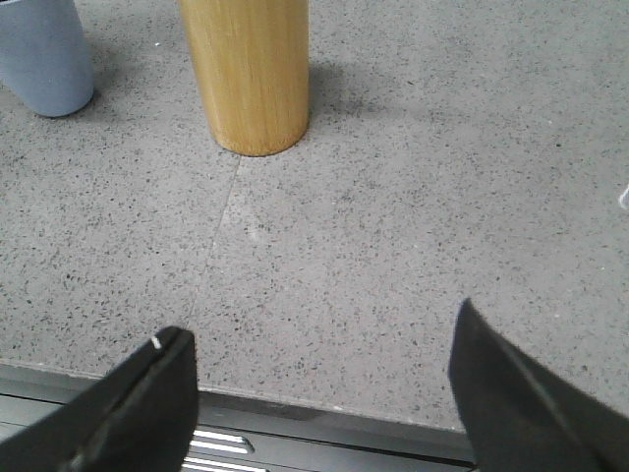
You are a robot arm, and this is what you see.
What is the direct line distance between the surface at (349, 105) and the surface at (125, 142) (centimetres)? Tell me briefly.
=> 18cm
In three-dimensional space, how far apart are the surface at (533, 121) and the surface at (409, 192) (centimetres)? Tell me briefly.
=> Straight line: 13cm.
Along the viewing direction, how far away is the surface at (68, 110) (centimetres)? Tell me briefly.
=> The depth is 39cm.
I want to know how far the surface at (125, 142) is from the camera. Answer in centimetres. Tell me briefly.
=> It's 38cm away.
How far does the surface at (347, 192) sit from the surface at (68, 110) (centimetres)? Tell me briefly.
=> I'd say 23cm.
What distance separates the surface at (533, 121) from the camera (centimetres)? Tell me briefly.
=> It's about 38cm away.
Could you estimate how far the surface at (409, 192) is from the camera (centimetres)? Tell me briefly.
=> Around 35cm.
